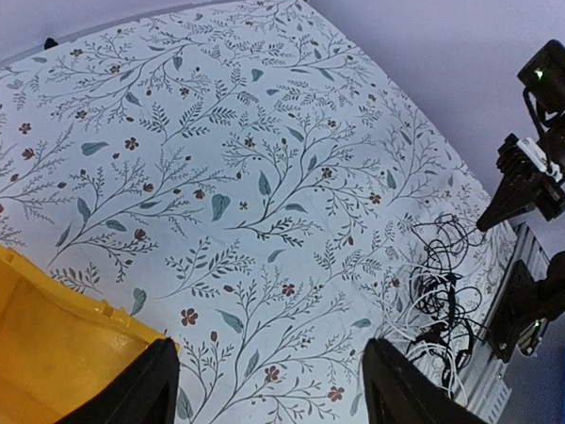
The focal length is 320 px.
How distant is the yellow bin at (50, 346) from the gripper fingertips?
A. 43.6 cm
B. 24.7 cm
C. 76.9 cm
-> B
